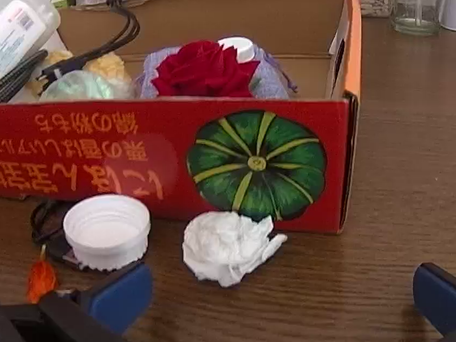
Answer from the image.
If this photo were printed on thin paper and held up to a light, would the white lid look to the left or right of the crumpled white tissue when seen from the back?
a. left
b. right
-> b
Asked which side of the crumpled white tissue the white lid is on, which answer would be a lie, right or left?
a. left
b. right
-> b
